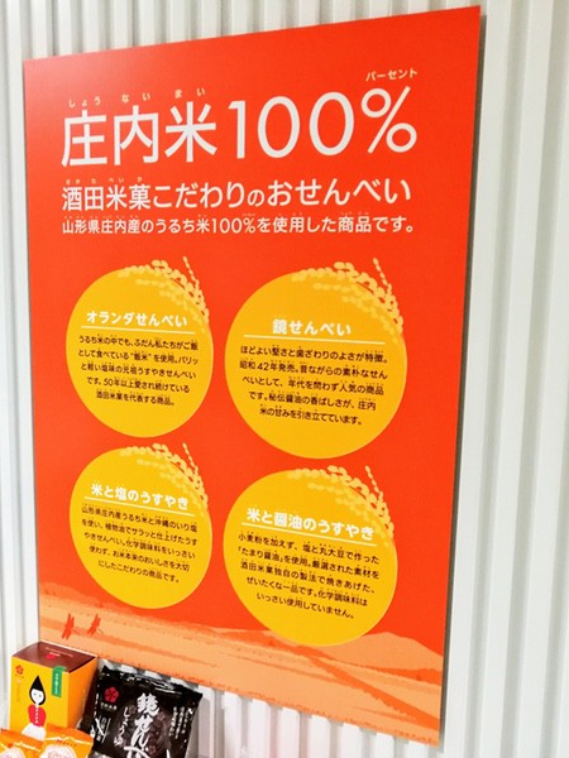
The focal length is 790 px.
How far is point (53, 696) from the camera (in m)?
1.368
